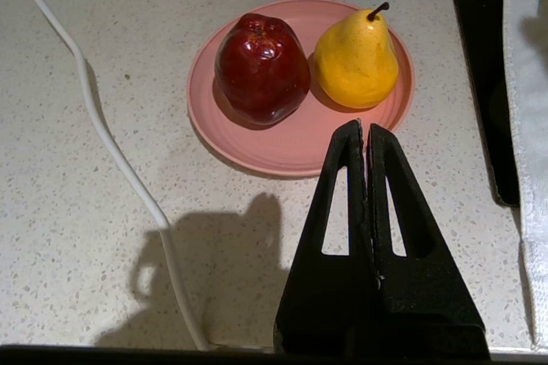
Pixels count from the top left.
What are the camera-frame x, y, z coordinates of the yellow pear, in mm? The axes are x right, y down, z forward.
28, -72, 314
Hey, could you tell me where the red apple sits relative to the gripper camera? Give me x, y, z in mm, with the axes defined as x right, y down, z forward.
-42, -62, 281
